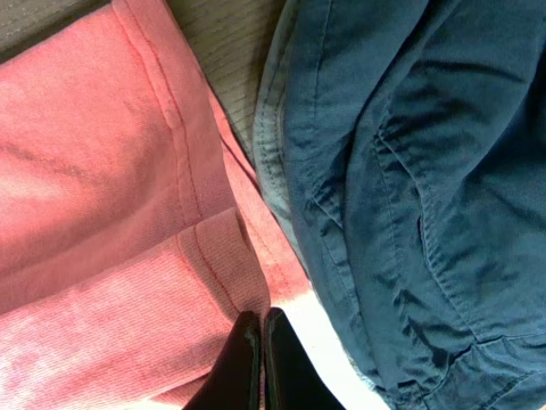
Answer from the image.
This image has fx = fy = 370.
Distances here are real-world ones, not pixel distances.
measured distance the spot at x=379, y=82 to the spot at x=274, y=202 ... 0.077 m.
measured distance the spot at x=524, y=334 to the spot at x=535, y=218 ... 0.077 m.
measured distance the spot at x=154, y=179 to the spot at x=429, y=149 ... 0.124 m.
the spot at x=39, y=23 distance from lens ... 0.148 m.
farthest of the spot at x=379, y=82 and the spot at x=429, y=149 ... The spot at x=429, y=149.
